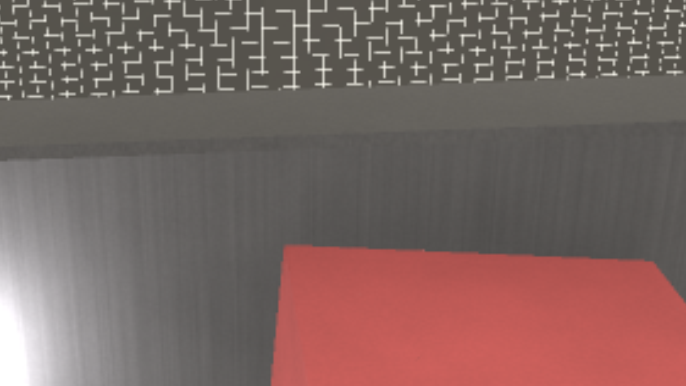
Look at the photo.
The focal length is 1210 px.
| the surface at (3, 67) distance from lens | 0.974 meters |
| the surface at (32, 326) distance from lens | 0.224 meters |
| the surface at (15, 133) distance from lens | 0.218 meters |
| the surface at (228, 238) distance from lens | 0.222 meters |
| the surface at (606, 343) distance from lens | 0.202 meters |
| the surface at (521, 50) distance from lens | 1.024 meters |
